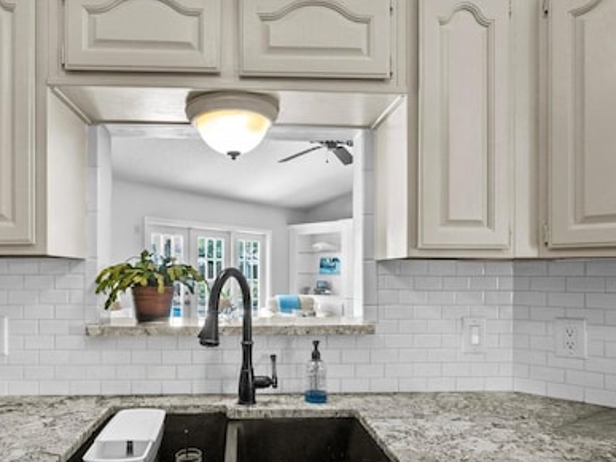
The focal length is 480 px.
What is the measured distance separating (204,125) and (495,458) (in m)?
1.16

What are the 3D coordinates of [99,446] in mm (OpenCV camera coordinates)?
(-509, 527, 1083)

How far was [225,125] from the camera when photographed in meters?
1.42

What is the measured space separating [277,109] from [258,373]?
2.89ft

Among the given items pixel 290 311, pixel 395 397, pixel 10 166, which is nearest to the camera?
pixel 10 166

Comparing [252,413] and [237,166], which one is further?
[237,166]

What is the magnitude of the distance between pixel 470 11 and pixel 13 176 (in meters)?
1.34

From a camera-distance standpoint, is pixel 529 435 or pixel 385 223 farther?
pixel 385 223

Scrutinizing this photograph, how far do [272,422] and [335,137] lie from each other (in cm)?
105

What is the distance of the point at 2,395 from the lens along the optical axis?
4.76 ft

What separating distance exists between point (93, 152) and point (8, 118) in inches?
14.9

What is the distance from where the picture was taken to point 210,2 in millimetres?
1326

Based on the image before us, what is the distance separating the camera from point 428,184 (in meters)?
1.41

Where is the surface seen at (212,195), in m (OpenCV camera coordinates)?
(-1.24, -0.44, 6.07)

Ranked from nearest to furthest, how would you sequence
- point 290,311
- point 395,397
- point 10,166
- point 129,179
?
point 10,166 < point 395,397 < point 290,311 < point 129,179

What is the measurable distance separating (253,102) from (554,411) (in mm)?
1296

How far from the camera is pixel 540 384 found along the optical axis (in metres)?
1.69

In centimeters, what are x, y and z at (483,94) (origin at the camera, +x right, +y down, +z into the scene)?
(48, -38, 144)

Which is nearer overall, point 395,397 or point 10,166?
point 10,166

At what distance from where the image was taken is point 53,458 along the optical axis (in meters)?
1.00

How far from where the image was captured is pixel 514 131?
1.45 m

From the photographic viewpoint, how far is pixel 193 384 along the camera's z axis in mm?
1555

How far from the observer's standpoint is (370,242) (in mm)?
1744
